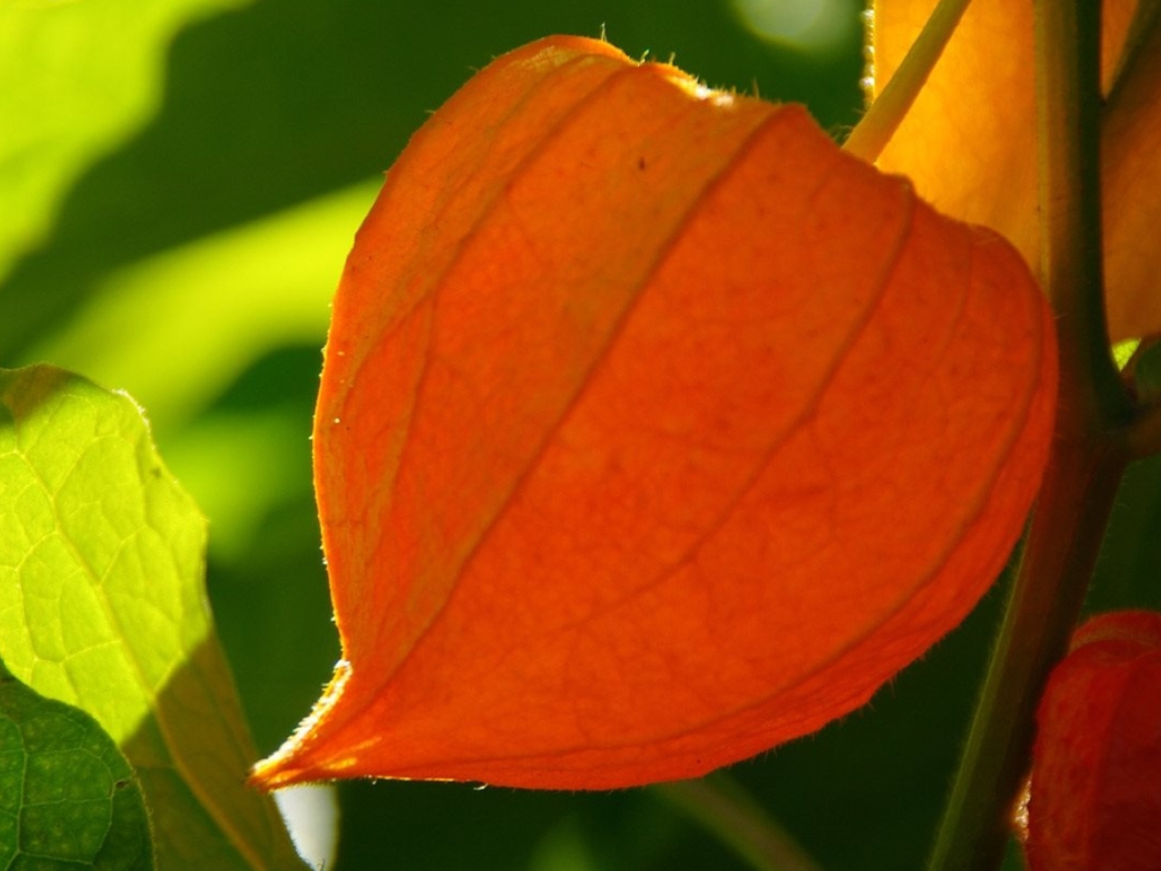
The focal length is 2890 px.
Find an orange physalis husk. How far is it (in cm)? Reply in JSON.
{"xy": [654, 431], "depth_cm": 16.8}
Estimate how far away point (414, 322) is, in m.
0.175
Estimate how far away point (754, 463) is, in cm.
16.8
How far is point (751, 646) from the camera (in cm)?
17.1
